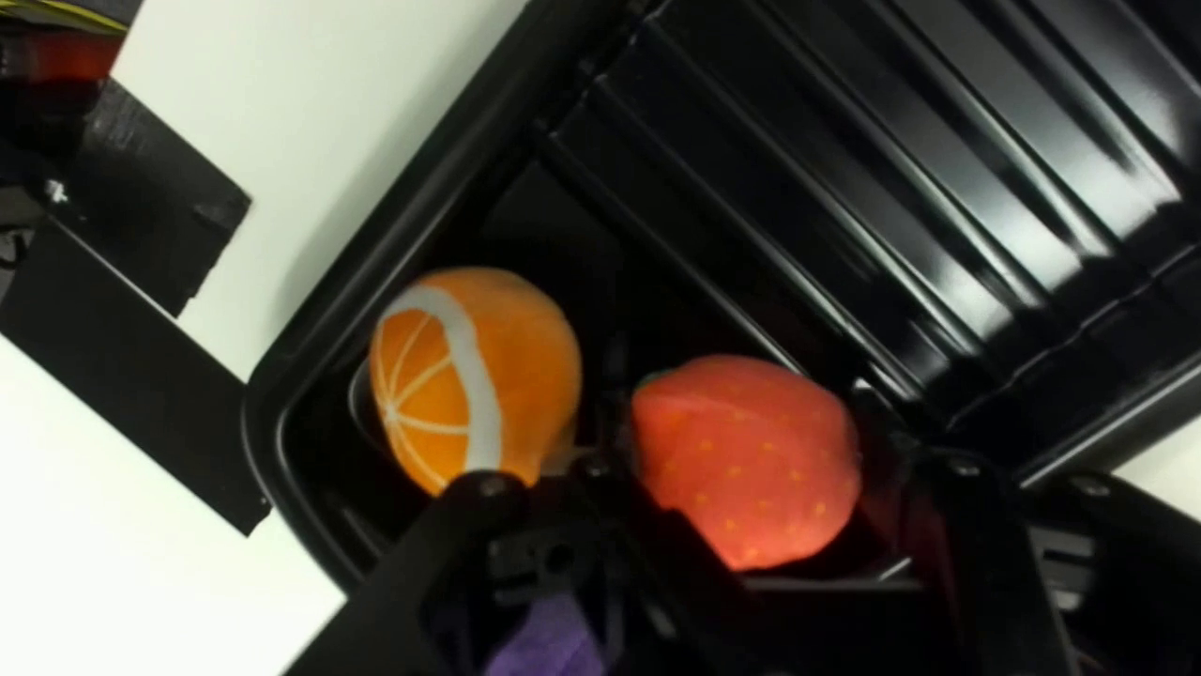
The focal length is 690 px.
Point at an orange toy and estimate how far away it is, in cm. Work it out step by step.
Pixel: (473, 345)
Edge pixels: (373, 389), (580, 367)
Span in the image = sqrt((580 - 373)**2 + (389 - 367)**2) = 208 px
Real span ~ 4.6 cm
Depth = focal length * real span / span in the image = 690 * 4.6 / 208 = 15.3 cm
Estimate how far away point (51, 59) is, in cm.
18.5
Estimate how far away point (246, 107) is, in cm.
18.1
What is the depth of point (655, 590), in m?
0.087
